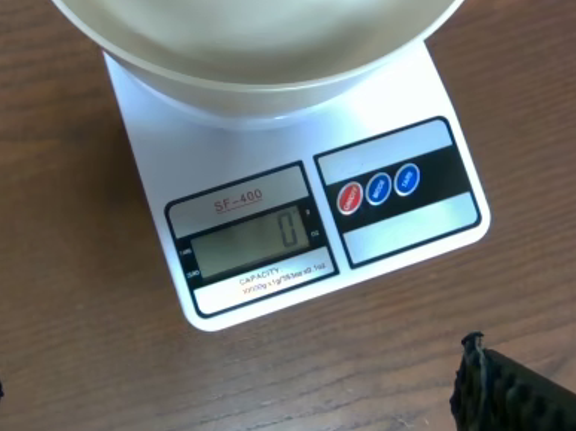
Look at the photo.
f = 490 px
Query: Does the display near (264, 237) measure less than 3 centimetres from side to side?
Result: yes
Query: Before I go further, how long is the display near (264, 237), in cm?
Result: 5.0 centimetres
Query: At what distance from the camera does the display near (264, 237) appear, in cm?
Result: 22.2 centimetres
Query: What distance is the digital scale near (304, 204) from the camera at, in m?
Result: 0.224 metres
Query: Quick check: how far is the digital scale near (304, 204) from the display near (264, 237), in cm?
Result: 2.4 centimetres
